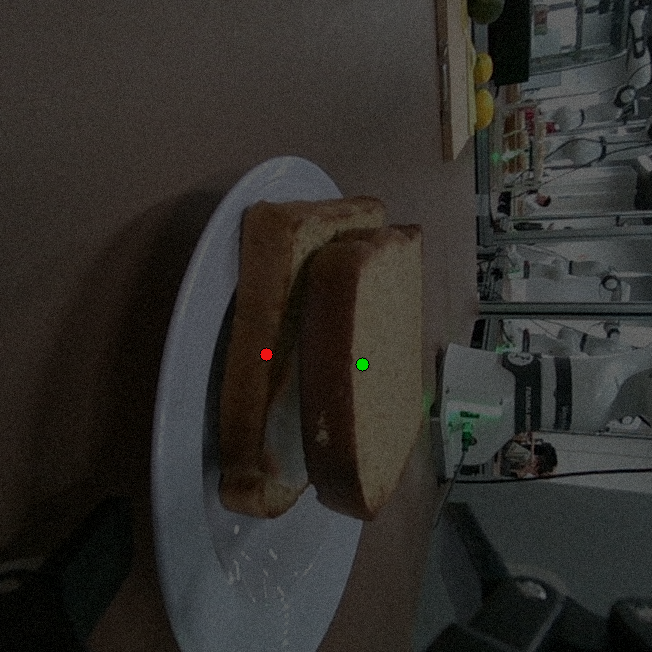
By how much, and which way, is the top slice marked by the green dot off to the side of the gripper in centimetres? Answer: right 2.4 cm
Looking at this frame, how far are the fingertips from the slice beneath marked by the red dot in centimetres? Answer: 6.0 cm
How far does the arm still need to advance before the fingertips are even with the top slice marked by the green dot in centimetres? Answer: 2.1 cm
